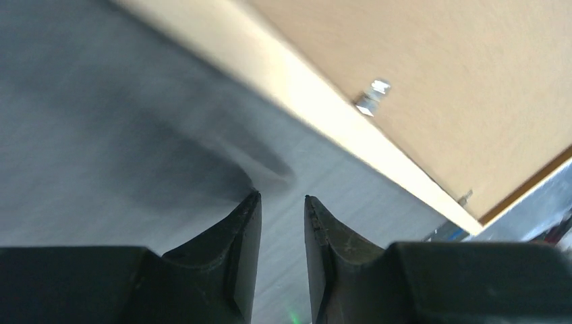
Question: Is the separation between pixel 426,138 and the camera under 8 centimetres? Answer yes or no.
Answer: No

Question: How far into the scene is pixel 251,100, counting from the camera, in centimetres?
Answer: 11.0 centimetres

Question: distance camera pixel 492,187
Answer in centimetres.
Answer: 28.2 centimetres

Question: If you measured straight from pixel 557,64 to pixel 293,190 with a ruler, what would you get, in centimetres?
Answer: 18.1 centimetres

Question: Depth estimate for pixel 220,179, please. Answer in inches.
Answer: 5.1 inches

